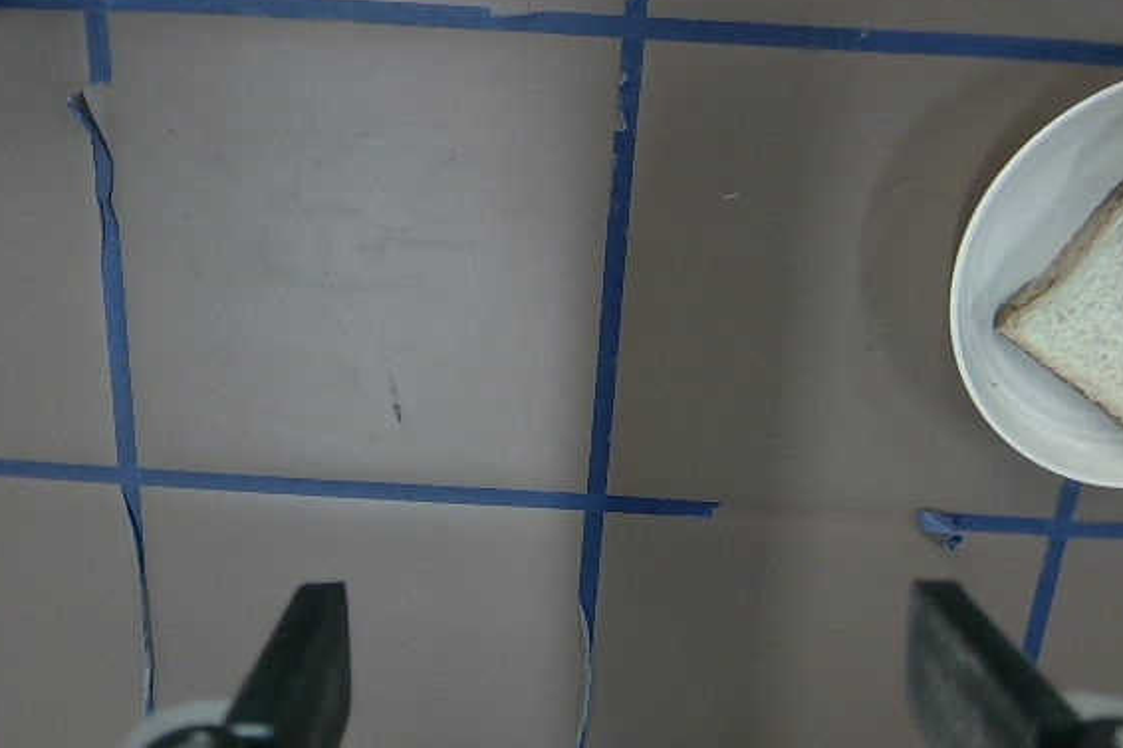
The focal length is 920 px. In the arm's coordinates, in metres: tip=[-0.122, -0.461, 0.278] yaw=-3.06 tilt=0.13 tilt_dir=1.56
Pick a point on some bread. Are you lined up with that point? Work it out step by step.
Bread: at (1092, 316)
Where the gripper would land: (585, 252)
Gap right in the image ~ 0.230 m
Gap up in the image ~ -0.031 m
Image right, in the arm's axes = (cos(yaw), sin(yaw)) = (cos(-3.06), sin(-3.06)) = (-0.997, -0.082)
Image up, in the arm's axes = (-sin(yaw), cos(yaw)) = (0.082, -0.997)
Move = gap right * image right + gap up * image up = 0.230 * (-0.997, -0.082) + (-0.031) * (0.082, -0.997) = (-0.232, 0.012) m
Target = tip + move = (-0.122, -0.461) + (-0.232, 0.012) = (-0.354, -0.449) m
Length of the move = sqrt((-0.232)**2 + 0.012**2) = 0.232 m
Lined up (within 0.02 m)? 0.232 >= 0.02, so no
